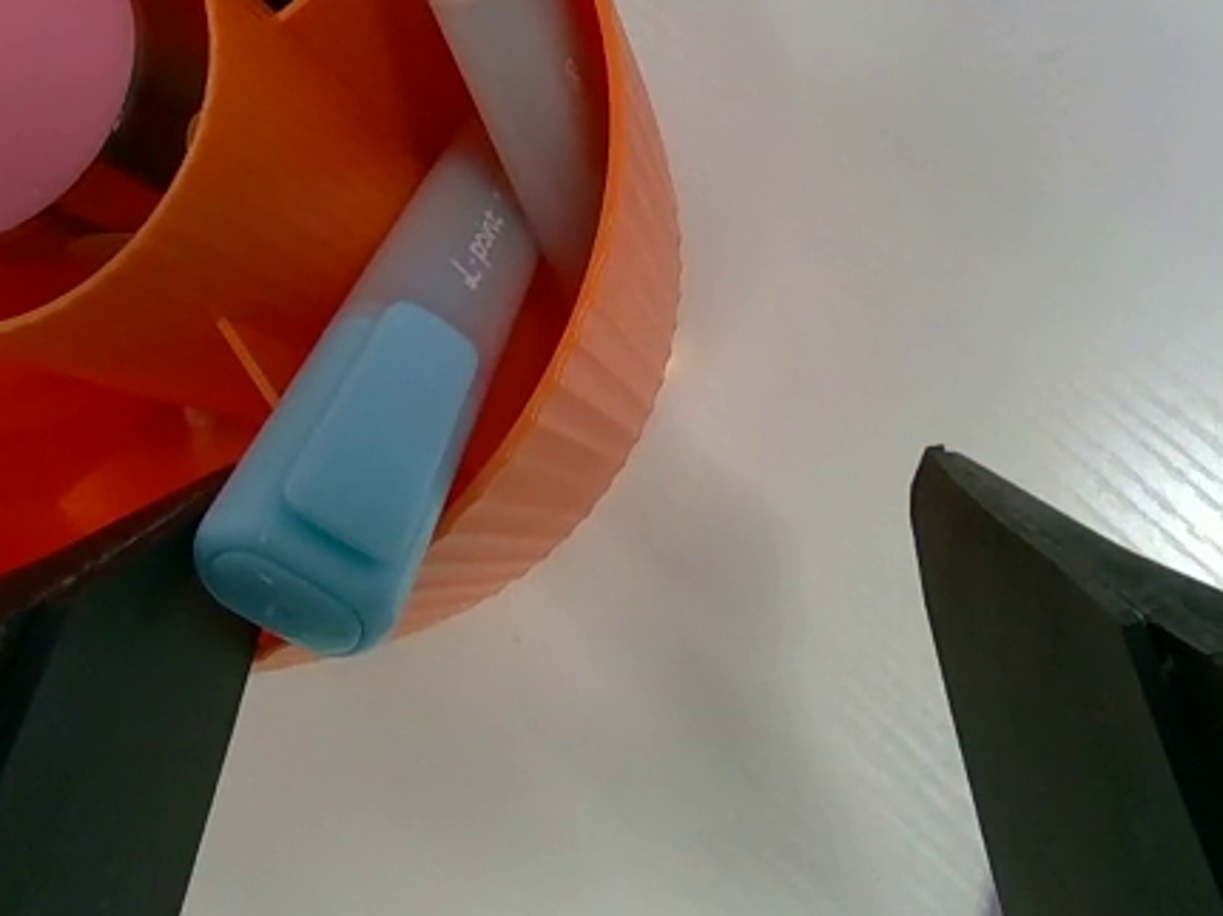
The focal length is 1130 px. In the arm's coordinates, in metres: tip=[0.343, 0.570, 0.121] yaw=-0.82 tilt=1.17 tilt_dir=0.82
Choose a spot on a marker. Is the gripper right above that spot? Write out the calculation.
Marker: at (314, 541)
Going straight down, the gripper lands at: (674, 546)
Error right in the image ≈ -0.021 m
Error up in the image ≈ -0.011 m
Image right, in the arm's axes = (cos(yaw), sin(yaw)) = (cos(-0.82), sin(-0.82)) = (0.682, -0.731)
Image up, in the arm's axes = (-sin(yaw), cos(yaw)) = (0.731, 0.682)
Move = error right × image right + error up × image up = -0.021 × (0.682, -0.731) + (-0.011) × (0.731, 0.682) = (-0.022, 0.008) m
New position = tip + move = (0.343, 0.570) + (-0.022, 0.008) = (0.321, 0.578) m
Distance to move = √((-0.022)² + 0.008²) = 0.023 m
Lined up (within 0.02 m)? 0.023 ≥ 0.02, so no
